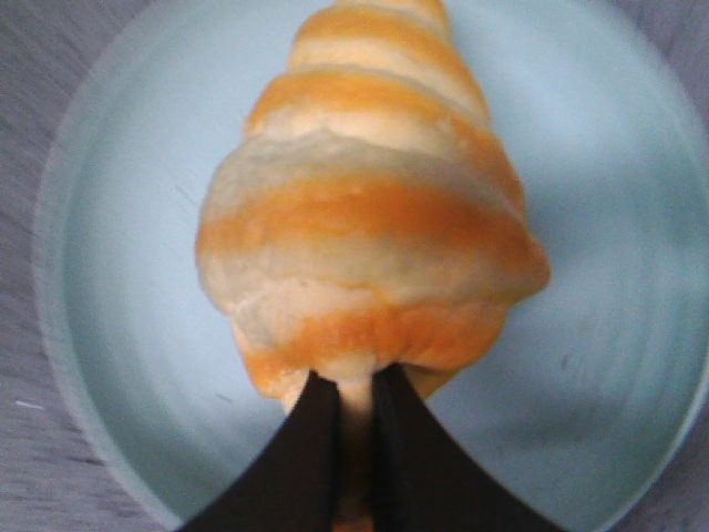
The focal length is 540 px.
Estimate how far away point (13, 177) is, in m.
0.211
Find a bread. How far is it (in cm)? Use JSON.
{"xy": [366, 243], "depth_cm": 9.9}
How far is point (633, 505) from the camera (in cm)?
16.8
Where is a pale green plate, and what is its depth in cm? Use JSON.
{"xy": [579, 407], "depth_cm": 17.0}
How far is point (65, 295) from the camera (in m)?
0.195
